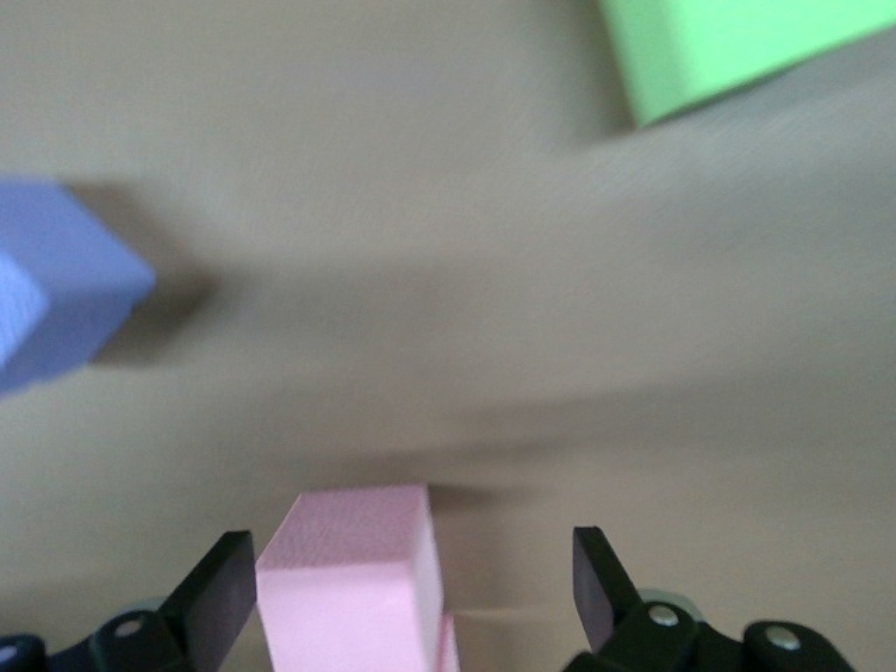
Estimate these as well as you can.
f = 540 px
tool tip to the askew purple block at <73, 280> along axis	3.5 centimeters
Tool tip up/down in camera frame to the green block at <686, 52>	up
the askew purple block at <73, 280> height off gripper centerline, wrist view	7.7 centimeters up
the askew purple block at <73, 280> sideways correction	12.2 centimeters left
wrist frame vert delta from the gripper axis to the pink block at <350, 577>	2.5 centimeters down
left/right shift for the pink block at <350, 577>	2.4 centimeters left
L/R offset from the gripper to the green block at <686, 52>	7.9 centimeters right
